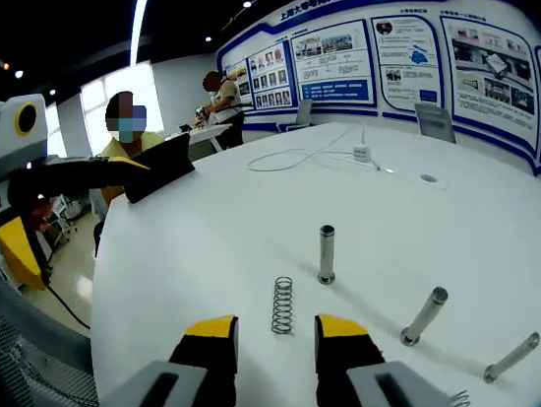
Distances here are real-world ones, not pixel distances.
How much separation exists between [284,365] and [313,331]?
3.6 cm

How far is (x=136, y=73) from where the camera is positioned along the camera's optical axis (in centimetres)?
294.6

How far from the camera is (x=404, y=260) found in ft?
0.584

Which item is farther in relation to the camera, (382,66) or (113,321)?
(382,66)

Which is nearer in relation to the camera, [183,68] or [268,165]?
[268,165]

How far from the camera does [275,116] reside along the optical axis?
3253 millimetres

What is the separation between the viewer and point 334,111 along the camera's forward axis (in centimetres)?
232.6

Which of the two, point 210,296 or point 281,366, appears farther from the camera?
point 210,296

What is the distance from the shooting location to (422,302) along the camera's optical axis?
5.12 inches

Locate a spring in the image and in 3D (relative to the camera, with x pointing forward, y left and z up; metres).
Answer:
(281,304), at (0.164, -0.009, -0.086)

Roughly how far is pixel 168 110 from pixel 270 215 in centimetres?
448.4

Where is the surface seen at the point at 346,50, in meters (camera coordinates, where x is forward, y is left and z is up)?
(1.751, -0.829, 1.746)

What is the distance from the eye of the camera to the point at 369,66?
1661mm

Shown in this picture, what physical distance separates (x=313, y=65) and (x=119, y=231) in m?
2.762

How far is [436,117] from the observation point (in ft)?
3.173

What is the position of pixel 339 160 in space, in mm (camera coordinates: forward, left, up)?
(489, -172, 110)

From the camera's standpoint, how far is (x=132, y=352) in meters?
0.121

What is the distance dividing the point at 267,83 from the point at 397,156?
3.183 m
